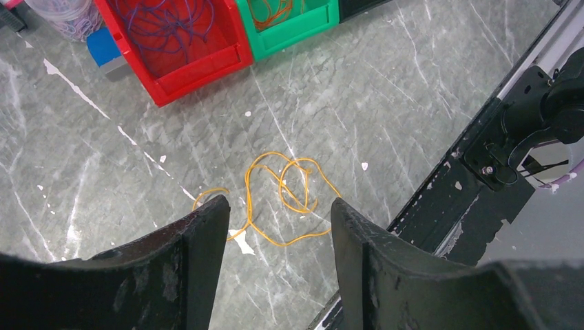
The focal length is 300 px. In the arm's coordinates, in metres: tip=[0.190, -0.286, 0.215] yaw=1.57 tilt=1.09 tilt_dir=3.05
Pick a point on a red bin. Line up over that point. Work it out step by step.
Red bin: at (200, 61)
Going straight down, the gripper lands at: (255, 214)
Gap right in the picture ≈ -0.068 m
Gap up in the picture ≈ 0.159 m
Picture right, in the arm's axes = (cos(yaw), sin(yaw)) = (cos(1.57), sin(1.57)) = (0.001, 1.000)
Picture up, in the arm's axes = (-sin(yaw), cos(yaw)) = (-1.000, 0.001)
Move = gap right × picture right + gap up × picture up = -0.068 × (0.001, 1.000) + 0.159 × (-1.000, 0.001) = (-0.159, -0.068) m
Goal = tip + move = (0.190, -0.286) + (-0.159, -0.068) = (0.031, -0.354) m
Distance to move = √((-0.159)² + (-0.068)²) = 0.173 m
Lined up already (within 0.02 m)? 0.173 ≥ 0.02, so no
